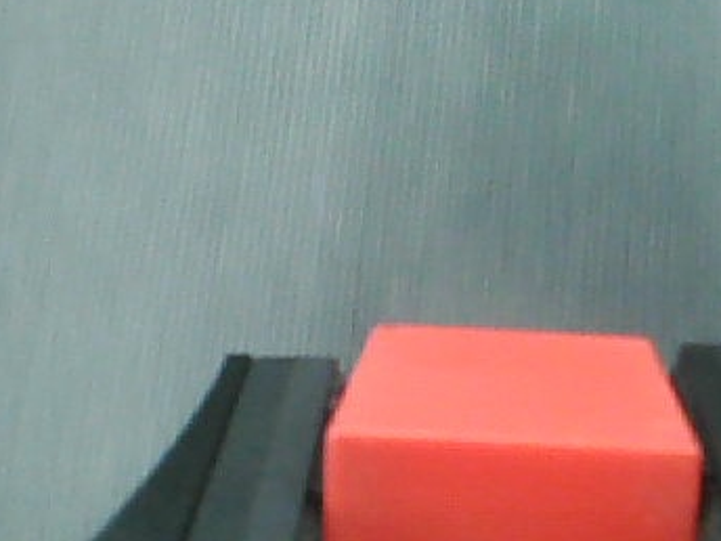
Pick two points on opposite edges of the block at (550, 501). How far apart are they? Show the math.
True span ~ 3.3 cm
Endpoints: (325, 501), (698, 501)
Apparent span = 698 - 325 = 373 px
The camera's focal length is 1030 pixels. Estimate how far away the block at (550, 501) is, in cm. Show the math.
Depth = focal length * true span / apparent span = 1030 * 3.3 / 373 = 9.1 cm
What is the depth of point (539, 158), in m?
0.254
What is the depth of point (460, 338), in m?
0.115
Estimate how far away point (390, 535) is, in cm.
9.3
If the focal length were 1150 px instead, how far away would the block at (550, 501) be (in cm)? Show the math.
Depth = focal length * true span / apparent span = 1150 * 3.3 / 373 = 10.2 cm
